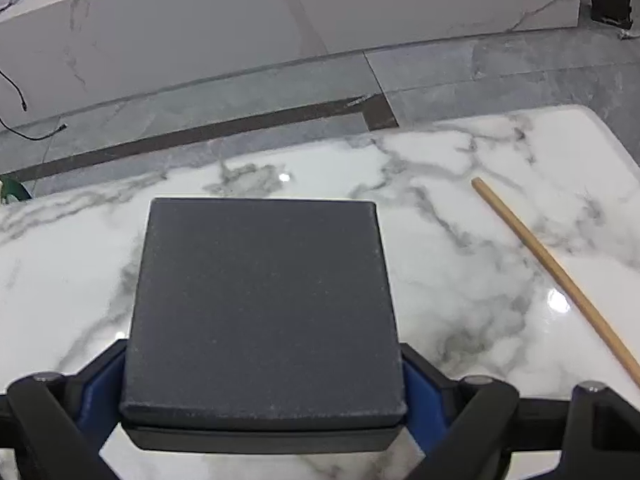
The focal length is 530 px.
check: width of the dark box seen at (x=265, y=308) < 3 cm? no
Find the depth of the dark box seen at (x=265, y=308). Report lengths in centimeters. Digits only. 13
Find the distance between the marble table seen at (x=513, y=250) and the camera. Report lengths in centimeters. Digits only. 28
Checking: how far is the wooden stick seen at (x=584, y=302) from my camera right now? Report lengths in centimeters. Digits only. 24
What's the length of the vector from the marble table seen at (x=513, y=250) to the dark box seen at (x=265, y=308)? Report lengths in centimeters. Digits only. 21
